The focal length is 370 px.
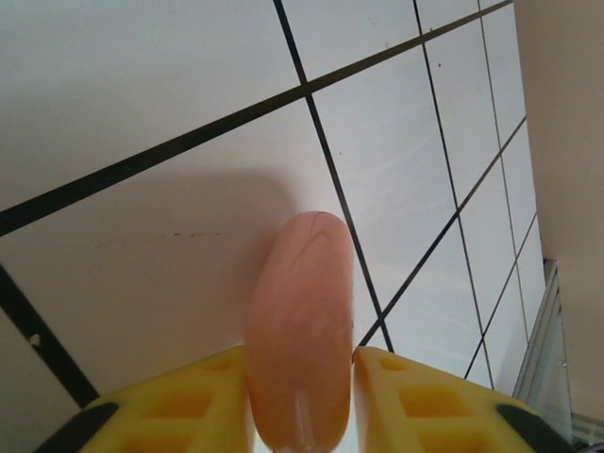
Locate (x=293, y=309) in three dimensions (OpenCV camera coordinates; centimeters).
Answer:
(-0.1, 1.5, 7.1)

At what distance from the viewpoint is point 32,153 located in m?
0.071

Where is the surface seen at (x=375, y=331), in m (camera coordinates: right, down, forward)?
(0.032, 0.044, 0.160)

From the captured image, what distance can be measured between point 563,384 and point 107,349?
24.22 inches

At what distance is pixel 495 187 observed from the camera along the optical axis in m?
0.279

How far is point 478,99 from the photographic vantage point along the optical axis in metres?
0.249

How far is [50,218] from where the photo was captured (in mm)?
73

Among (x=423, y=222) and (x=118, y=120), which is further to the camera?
(x=423, y=222)

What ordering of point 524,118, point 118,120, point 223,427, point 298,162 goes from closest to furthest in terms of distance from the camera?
point 223,427, point 118,120, point 298,162, point 524,118

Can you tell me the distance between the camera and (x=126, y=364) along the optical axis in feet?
0.277

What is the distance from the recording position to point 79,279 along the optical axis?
77 mm

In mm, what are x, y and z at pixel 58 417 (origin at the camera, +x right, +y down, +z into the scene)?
(-49, 38, 75)

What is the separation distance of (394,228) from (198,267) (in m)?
0.101

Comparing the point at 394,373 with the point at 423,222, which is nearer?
the point at 394,373

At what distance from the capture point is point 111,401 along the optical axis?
0.216ft

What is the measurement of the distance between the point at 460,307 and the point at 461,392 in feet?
0.589

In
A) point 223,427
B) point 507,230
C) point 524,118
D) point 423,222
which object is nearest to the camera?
point 223,427

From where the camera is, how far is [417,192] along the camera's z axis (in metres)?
0.187

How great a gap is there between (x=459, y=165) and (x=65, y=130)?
0.209 m

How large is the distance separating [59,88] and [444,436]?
0.309ft

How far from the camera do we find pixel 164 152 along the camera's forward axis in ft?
0.297

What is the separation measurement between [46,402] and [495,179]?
0.294 metres

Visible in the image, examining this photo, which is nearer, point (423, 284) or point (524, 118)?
point (423, 284)
